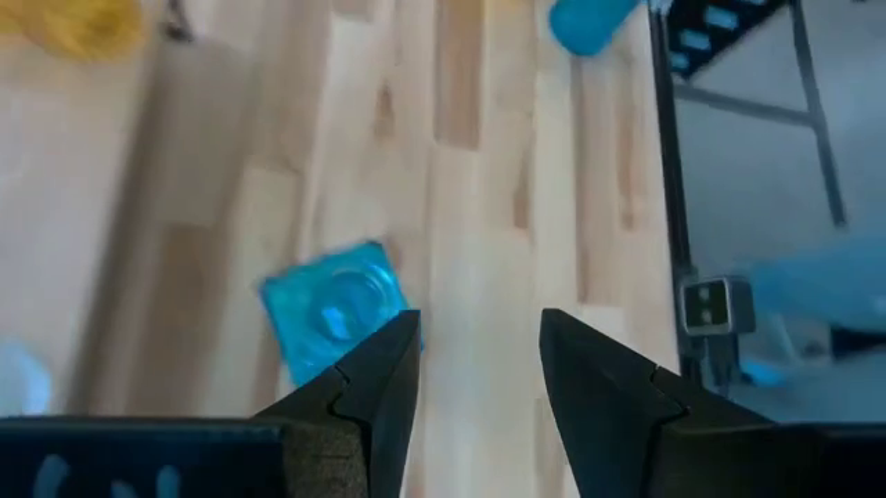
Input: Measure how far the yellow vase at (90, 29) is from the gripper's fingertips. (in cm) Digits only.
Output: 28.8
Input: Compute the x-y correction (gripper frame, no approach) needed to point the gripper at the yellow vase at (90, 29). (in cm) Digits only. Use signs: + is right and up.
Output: (-20.9, 8.8)
